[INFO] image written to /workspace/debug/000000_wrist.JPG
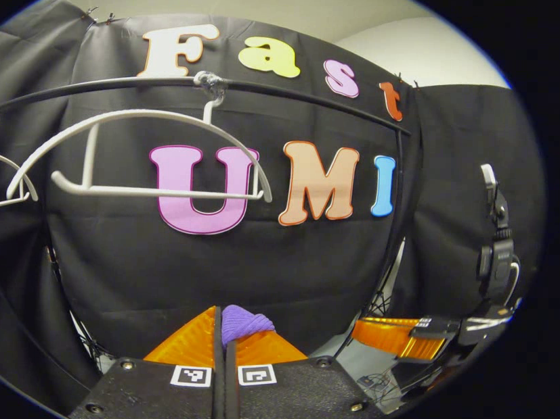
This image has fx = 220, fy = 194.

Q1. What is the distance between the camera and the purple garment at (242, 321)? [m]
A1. 0.110 metres

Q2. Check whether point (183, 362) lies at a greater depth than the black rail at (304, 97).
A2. No

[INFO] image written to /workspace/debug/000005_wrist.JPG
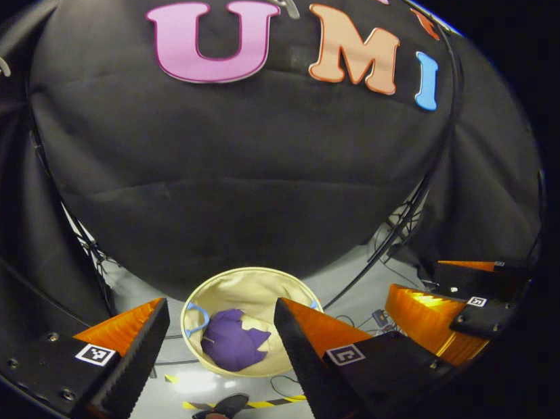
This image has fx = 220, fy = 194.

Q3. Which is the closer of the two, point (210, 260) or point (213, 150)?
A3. Point (213, 150)

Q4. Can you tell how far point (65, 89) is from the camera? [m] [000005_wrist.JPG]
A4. 0.231 metres

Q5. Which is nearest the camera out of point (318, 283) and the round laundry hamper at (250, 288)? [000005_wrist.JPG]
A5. The round laundry hamper at (250, 288)

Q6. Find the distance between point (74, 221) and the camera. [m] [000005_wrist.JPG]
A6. 0.462 metres

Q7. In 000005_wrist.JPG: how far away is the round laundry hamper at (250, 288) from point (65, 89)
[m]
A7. 0.817 metres

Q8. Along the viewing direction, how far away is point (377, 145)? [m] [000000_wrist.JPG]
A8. 0.820 metres

